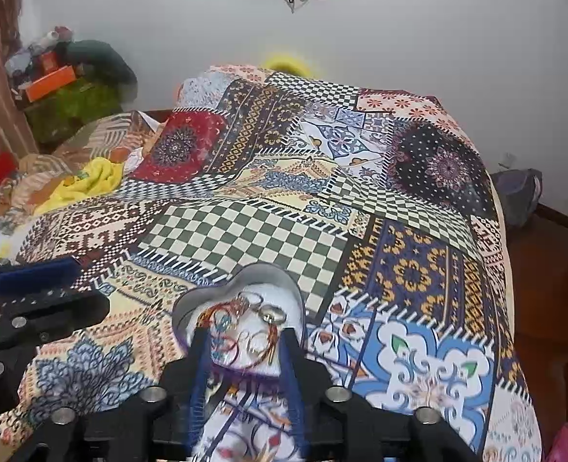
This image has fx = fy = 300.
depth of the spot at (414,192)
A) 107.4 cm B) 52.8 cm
B
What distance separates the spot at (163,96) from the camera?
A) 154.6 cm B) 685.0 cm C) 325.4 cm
A
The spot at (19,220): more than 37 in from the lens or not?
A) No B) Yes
A
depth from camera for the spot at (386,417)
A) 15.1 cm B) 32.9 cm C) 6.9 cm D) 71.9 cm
C
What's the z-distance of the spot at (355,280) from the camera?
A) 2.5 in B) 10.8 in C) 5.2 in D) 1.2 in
B
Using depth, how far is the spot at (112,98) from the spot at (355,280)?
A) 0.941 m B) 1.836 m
B
